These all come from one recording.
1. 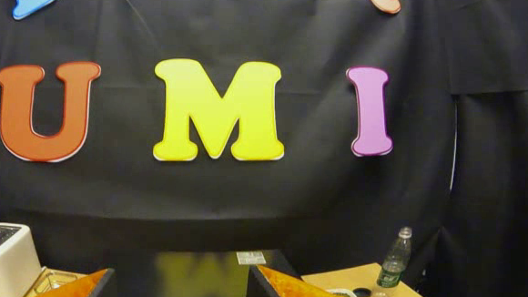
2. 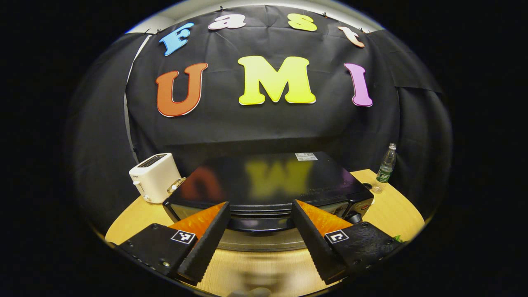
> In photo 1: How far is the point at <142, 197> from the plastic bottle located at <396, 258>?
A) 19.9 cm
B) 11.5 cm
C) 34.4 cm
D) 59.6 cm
D) 59.6 cm
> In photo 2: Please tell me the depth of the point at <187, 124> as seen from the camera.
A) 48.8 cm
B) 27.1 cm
A) 48.8 cm
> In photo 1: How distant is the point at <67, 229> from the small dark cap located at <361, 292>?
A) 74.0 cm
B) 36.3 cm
A) 74.0 cm
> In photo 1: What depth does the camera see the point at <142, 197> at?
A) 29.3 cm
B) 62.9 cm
B) 62.9 cm
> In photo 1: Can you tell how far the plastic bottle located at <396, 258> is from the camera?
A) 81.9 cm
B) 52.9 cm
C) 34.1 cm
B) 52.9 cm
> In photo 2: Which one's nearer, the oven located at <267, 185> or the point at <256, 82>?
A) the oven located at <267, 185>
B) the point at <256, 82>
A) the oven located at <267, 185>
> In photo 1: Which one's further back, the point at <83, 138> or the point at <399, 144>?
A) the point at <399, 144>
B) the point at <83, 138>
A) the point at <399, 144>
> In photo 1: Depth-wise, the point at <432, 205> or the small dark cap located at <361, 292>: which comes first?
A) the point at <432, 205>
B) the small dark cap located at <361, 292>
B) the small dark cap located at <361, 292>
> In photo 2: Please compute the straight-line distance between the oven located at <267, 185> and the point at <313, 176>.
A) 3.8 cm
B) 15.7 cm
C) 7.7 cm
C) 7.7 cm
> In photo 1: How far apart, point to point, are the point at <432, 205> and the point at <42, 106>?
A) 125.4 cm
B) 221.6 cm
A) 125.4 cm
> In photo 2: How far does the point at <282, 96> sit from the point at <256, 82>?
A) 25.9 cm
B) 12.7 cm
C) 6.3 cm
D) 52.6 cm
B) 12.7 cm
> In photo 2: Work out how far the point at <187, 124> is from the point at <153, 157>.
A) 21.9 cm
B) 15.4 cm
A) 21.9 cm
